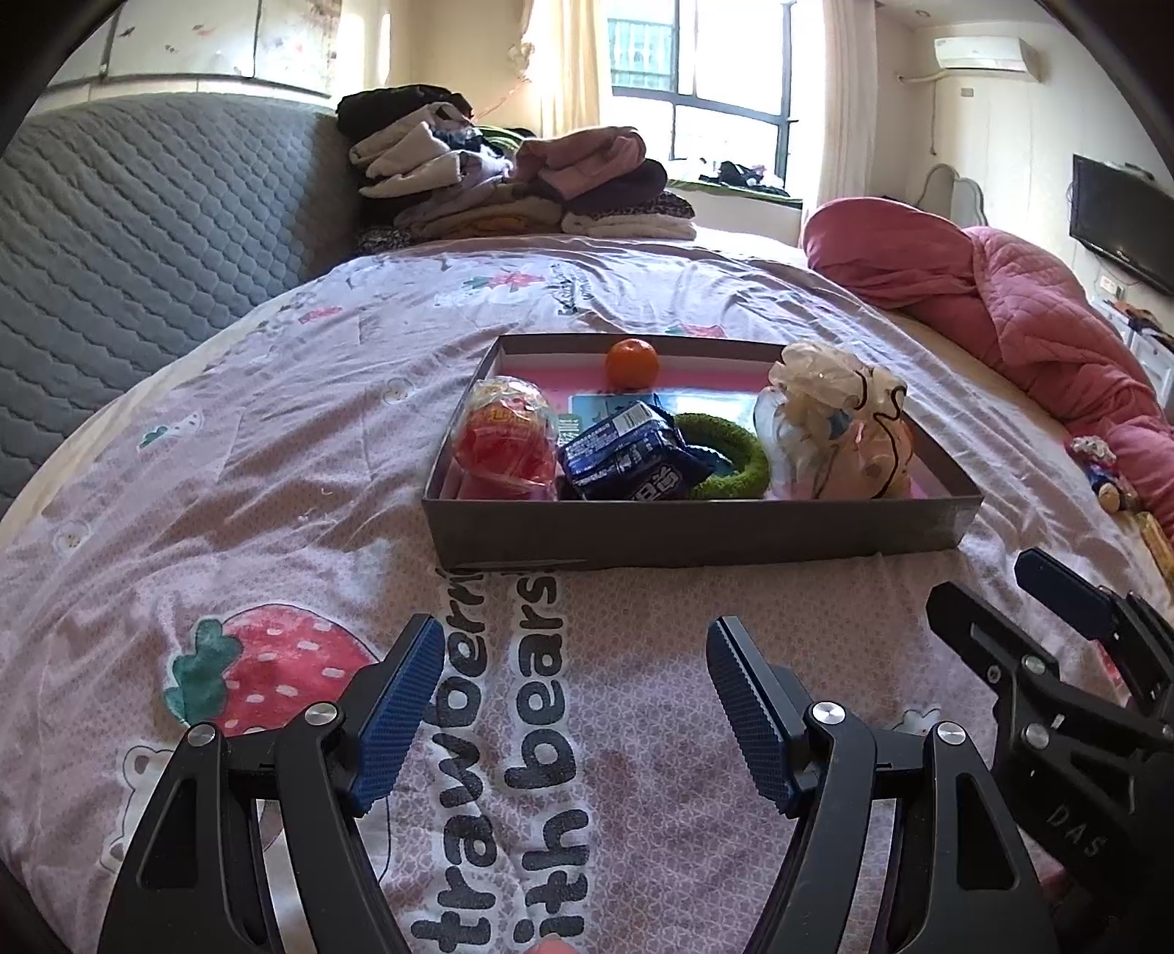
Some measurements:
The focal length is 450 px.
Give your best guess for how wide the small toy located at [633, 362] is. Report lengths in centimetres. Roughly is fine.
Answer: 4 cm
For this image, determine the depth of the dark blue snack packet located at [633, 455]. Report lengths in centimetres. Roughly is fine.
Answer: 19 cm
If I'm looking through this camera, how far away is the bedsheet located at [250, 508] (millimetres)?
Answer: 218 mm
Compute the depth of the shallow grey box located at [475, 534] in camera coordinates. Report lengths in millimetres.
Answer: 187 mm
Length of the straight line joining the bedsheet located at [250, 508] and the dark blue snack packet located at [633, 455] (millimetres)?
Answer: 222 mm
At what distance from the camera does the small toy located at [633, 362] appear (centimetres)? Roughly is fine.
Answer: 32 cm
